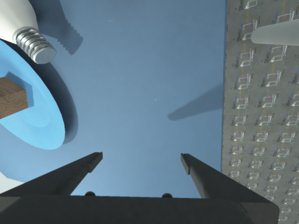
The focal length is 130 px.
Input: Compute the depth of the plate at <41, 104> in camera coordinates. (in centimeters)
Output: 22.3 centimeters
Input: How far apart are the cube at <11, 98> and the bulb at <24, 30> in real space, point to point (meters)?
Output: 0.140 meters
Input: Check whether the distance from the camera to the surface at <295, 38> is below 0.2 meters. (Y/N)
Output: N
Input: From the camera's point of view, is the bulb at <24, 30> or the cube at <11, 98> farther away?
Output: The cube
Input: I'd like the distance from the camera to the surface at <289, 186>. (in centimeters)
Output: 122.4 centimeters
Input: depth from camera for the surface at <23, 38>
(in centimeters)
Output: 12.4 centimeters
